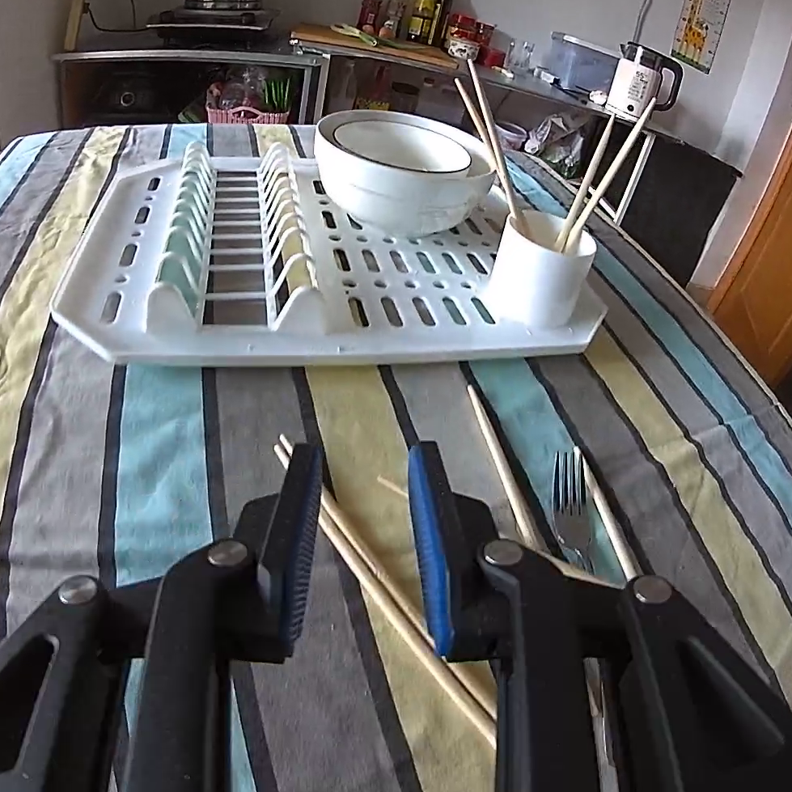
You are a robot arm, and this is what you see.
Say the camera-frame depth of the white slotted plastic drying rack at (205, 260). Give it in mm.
340 mm.

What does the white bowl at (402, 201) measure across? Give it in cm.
13.6 cm.

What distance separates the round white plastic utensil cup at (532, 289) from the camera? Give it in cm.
32.3 cm.

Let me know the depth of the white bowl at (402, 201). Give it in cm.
35.7 cm.

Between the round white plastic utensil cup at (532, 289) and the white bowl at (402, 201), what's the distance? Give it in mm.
114 mm.

